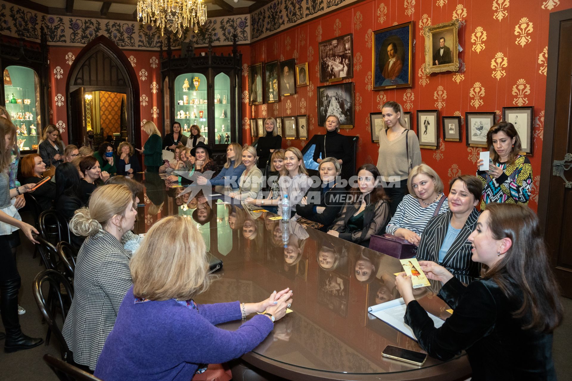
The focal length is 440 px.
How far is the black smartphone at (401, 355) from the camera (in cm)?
155.1
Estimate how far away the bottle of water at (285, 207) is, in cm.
376.4
